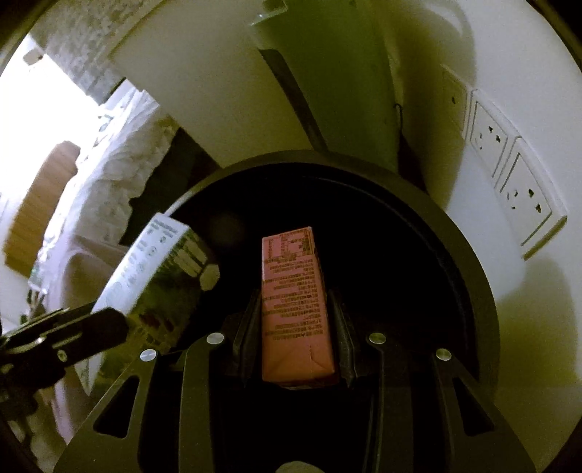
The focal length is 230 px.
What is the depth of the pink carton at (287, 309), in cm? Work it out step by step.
True size ≈ 3.0 cm
Edges: (261, 314), (326, 304)
Apparent size = √((326 - 261)² + (314 - 304)²) = 66 px
Depth = focal length · true size / apparent size = 230 · 3.0 / 66 = 10.5 cm
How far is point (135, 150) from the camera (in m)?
0.61
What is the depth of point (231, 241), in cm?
21.3
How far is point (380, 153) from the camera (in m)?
0.41
